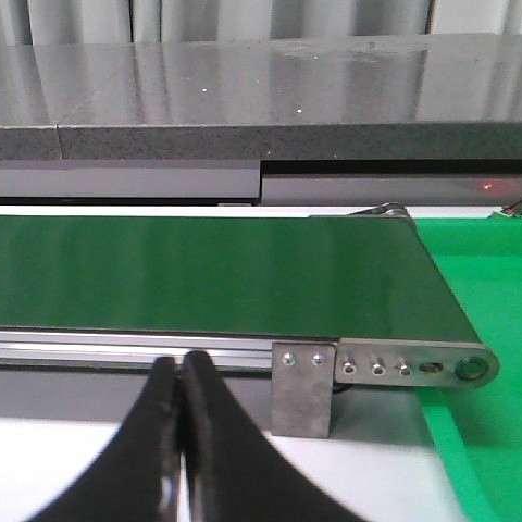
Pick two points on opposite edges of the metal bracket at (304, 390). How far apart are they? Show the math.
Actual span: about 3.2 cm
Opposite edges: (272, 390), (332, 390)
Span in the image = 332 - 272 = 60 px
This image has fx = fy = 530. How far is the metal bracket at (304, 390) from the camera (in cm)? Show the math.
Depth = focal length * actual span / span in the image = 530 * 3.2 / 60 = 28.3 cm
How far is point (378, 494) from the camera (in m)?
0.281
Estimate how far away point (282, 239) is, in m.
0.383
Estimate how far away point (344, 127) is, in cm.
52.7
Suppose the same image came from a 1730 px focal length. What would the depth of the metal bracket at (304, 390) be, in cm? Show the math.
Depth = focal length * actual span / span in the image = 1730 * 3.2 / 60 = 92.3 cm
